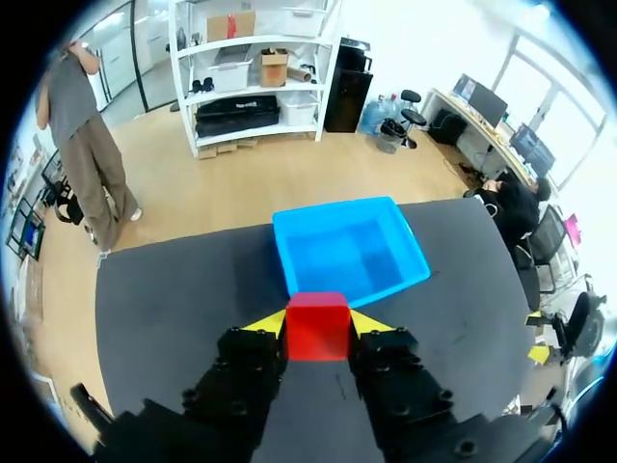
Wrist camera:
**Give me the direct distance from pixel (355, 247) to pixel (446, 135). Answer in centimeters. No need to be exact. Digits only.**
276

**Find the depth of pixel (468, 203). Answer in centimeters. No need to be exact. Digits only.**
53

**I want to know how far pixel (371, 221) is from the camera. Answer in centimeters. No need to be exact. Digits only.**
41

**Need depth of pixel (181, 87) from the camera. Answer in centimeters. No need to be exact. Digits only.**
87

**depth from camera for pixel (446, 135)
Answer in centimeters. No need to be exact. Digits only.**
209

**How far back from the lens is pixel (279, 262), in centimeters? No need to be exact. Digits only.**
35

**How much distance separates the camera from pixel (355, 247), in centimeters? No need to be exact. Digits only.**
38

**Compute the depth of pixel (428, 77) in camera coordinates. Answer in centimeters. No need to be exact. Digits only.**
152

